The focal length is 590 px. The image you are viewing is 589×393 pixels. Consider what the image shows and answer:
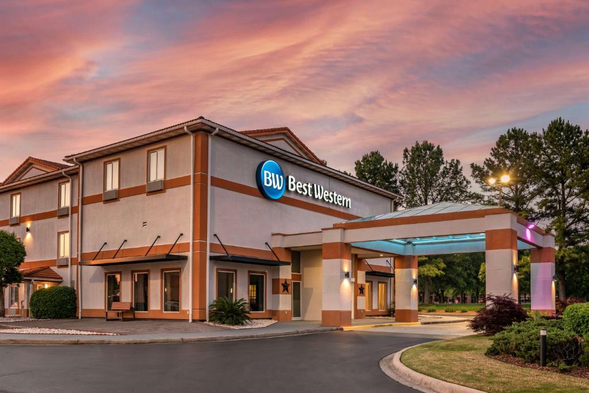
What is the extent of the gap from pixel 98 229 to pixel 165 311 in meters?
7.31

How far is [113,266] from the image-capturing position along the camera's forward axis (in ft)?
106

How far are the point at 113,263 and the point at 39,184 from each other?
12.6 meters

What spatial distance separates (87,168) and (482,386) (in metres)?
29.1

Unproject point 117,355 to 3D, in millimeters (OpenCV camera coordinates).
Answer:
(-4739, 4255, 15883)

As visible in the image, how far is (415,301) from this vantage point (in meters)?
35.4

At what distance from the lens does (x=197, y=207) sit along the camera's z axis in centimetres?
2833

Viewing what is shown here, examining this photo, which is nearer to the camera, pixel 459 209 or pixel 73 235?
pixel 459 209

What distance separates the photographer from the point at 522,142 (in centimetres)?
6225

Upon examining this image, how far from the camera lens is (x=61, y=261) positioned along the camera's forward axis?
119 ft

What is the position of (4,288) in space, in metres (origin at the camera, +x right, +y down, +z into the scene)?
(-19.46, 6.17, 39.88)

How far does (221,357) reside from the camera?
15664 mm

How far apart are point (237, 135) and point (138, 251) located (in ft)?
26.0

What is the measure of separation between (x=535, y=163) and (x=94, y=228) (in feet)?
140

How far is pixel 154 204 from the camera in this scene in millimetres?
30516

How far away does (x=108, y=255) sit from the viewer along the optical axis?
32.3 meters

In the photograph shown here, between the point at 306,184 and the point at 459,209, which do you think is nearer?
the point at 459,209

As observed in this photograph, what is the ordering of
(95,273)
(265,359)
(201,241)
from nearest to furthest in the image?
(265,359) < (201,241) < (95,273)

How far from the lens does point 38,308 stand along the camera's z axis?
33406 mm

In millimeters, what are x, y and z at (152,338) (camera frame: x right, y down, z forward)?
(-4940, 4950, 20719)

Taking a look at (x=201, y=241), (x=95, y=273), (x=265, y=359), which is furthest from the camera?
(x=95, y=273)

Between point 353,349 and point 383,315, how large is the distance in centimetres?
2634

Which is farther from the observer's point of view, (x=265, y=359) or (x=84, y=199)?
(x=84, y=199)
